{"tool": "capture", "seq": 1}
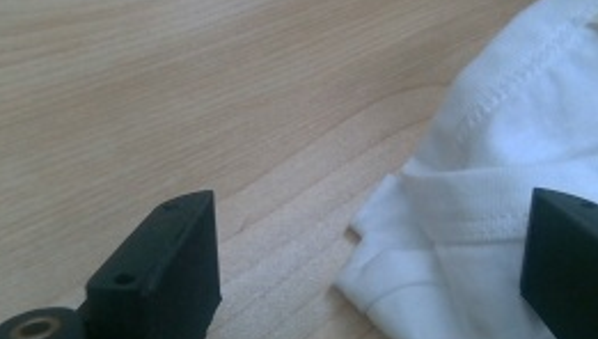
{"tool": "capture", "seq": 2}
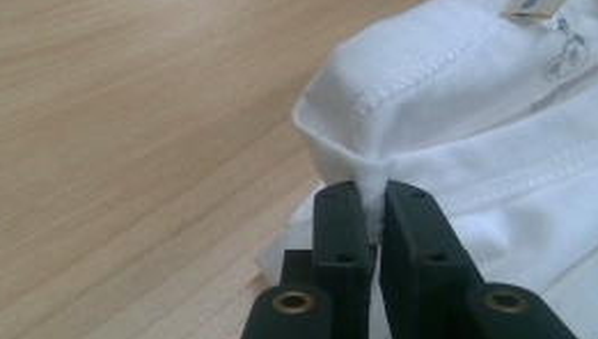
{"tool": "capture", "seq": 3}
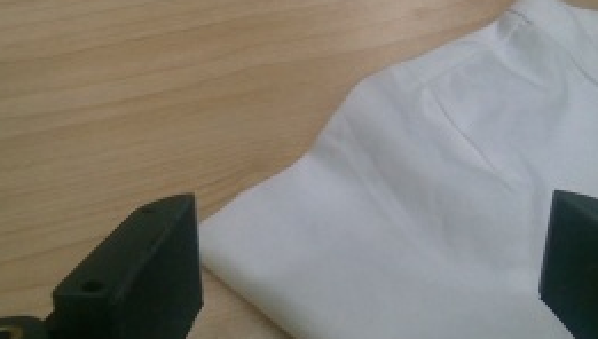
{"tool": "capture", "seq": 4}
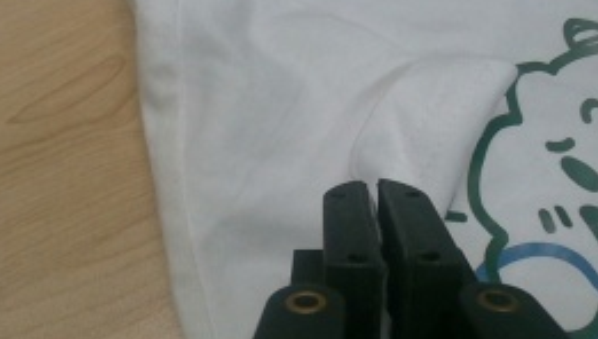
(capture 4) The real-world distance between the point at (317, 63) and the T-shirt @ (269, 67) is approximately 1.4 centimetres.
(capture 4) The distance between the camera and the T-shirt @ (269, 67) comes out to 14.1 centimetres.
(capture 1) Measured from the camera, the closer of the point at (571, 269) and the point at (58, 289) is the point at (571, 269).
